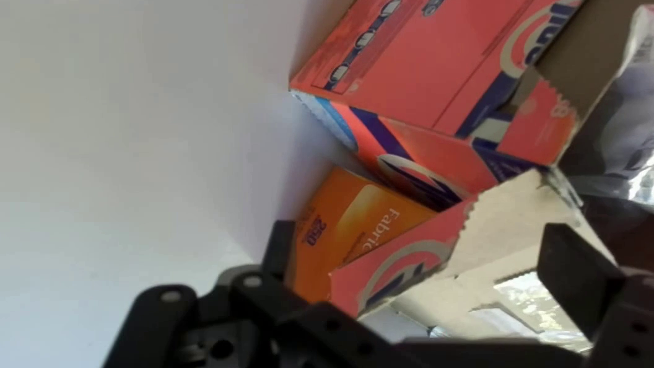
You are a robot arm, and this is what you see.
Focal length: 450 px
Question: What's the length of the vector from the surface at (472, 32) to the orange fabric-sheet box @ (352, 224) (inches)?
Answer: It's about 5.8 inches.

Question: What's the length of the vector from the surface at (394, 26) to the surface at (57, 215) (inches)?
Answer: It's about 9.3 inches.

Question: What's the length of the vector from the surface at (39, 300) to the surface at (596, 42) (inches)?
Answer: It's about 13.0 inches.

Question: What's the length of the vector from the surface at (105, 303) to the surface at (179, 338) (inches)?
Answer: It's about 9.8 inches.

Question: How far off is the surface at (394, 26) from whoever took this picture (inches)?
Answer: Roughly 11.1 inches.

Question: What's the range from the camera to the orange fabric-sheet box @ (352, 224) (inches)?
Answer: It's about 12.4 inches away.

